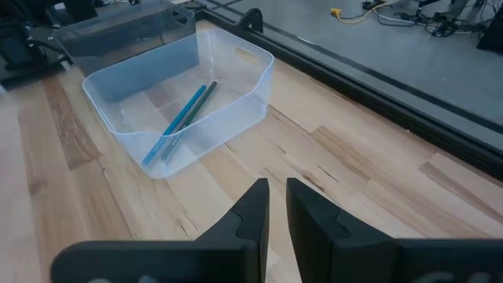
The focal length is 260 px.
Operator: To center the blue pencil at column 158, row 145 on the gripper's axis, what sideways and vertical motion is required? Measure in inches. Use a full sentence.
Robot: It's 4.1 inches to the left and 1.4 inches down in the gripper's frame.
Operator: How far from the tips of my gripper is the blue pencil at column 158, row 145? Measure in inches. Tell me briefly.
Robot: 7.0 inches away.
